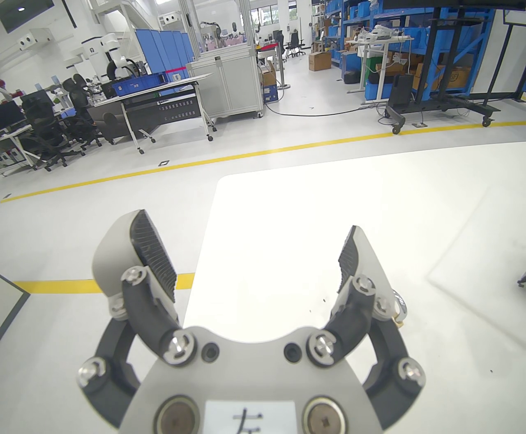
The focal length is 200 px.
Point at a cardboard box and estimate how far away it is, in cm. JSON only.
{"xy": [318, 61], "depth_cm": 459.4}
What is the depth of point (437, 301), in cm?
24.5
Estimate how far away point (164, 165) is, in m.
2.27
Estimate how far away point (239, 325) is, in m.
0.27
